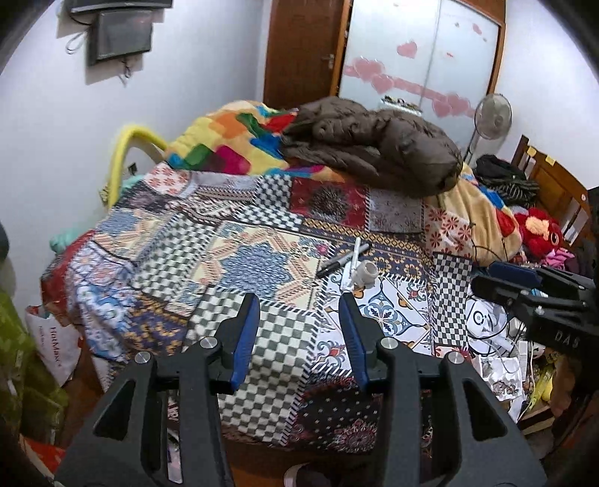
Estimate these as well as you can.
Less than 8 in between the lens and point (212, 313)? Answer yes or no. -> No
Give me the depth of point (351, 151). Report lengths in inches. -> 21.9 in
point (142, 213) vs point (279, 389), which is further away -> Point (142, 213)
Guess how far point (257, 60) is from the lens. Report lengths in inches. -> 83.4 in
